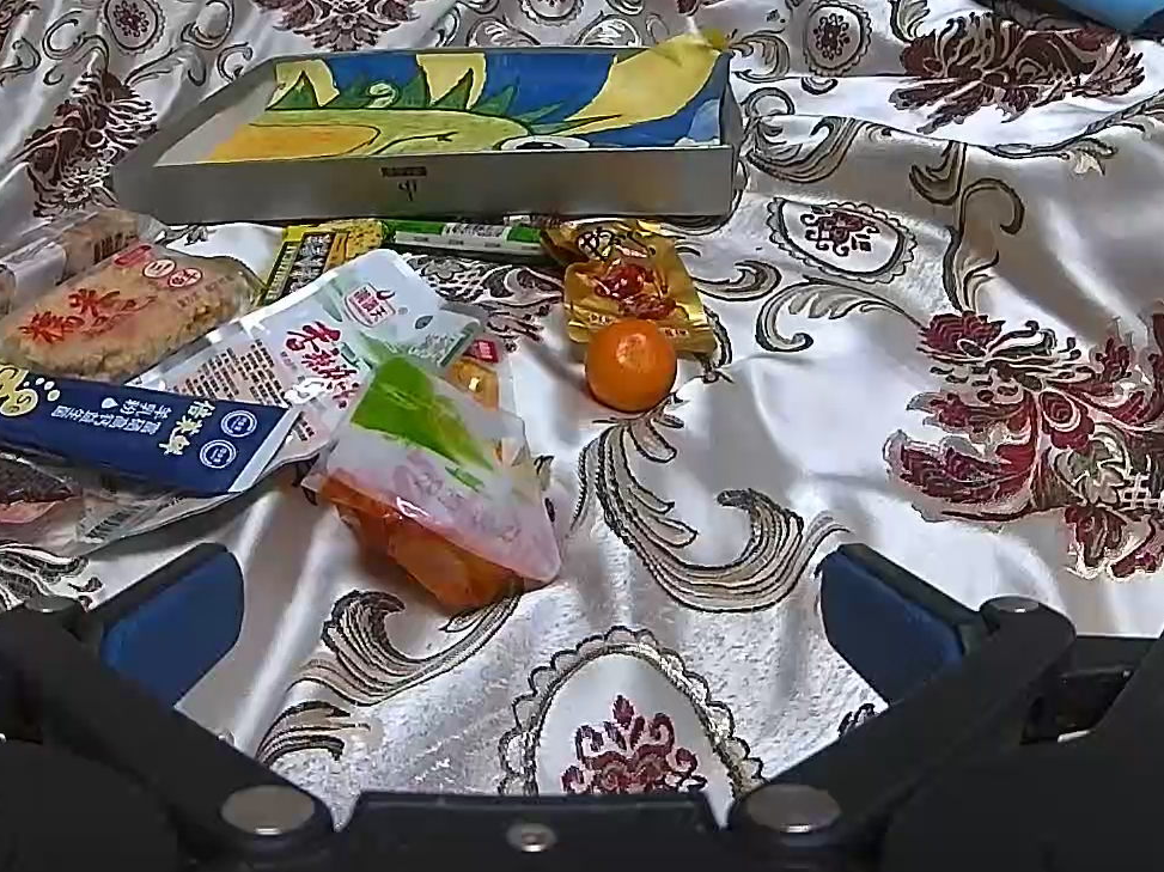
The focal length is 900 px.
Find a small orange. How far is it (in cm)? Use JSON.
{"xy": [631, 357], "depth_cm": 32.4}
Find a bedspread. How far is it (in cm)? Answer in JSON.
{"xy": [1083, 318], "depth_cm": 32.5}
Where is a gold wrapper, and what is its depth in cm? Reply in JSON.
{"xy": [625, 264], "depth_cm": 38.9}
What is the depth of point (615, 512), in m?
0.261
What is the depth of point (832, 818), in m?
0.054
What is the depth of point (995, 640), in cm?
7.8
